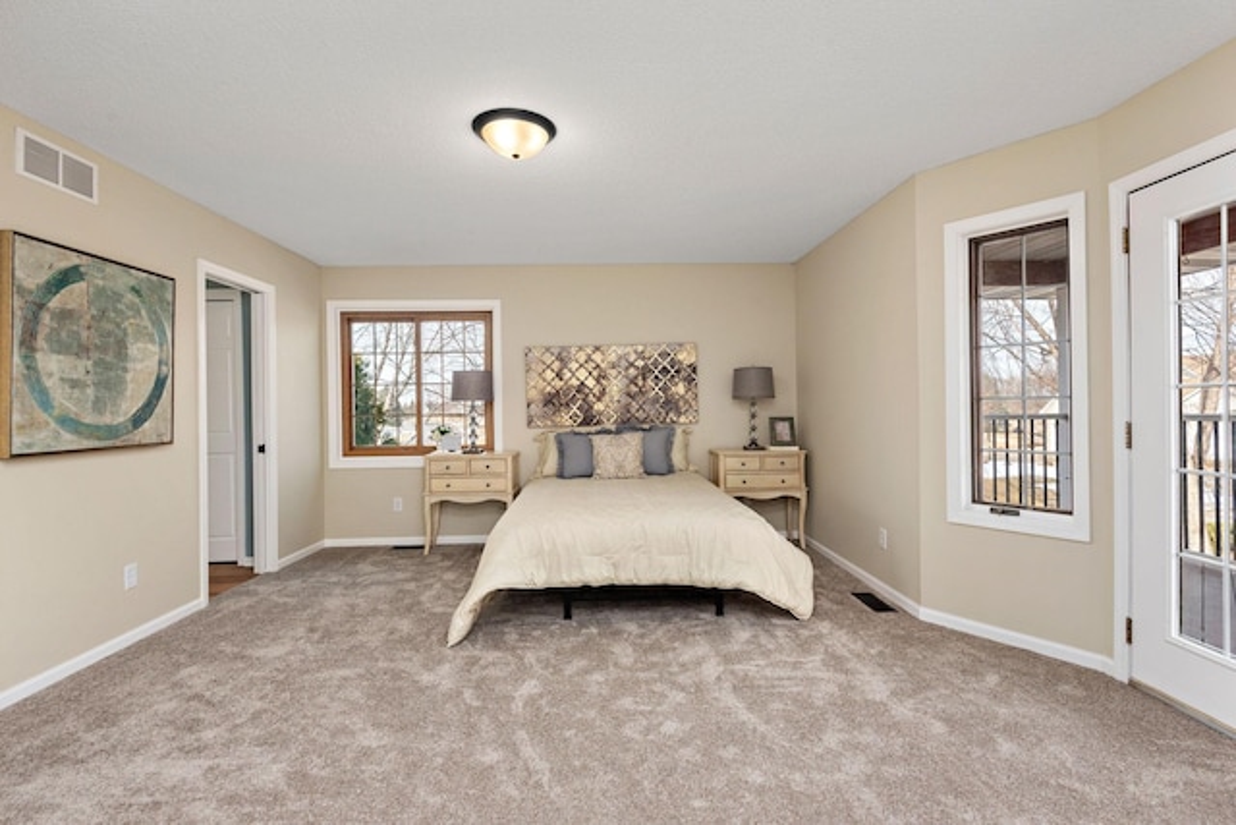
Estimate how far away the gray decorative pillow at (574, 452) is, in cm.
432.0
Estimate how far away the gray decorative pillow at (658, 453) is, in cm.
442.6
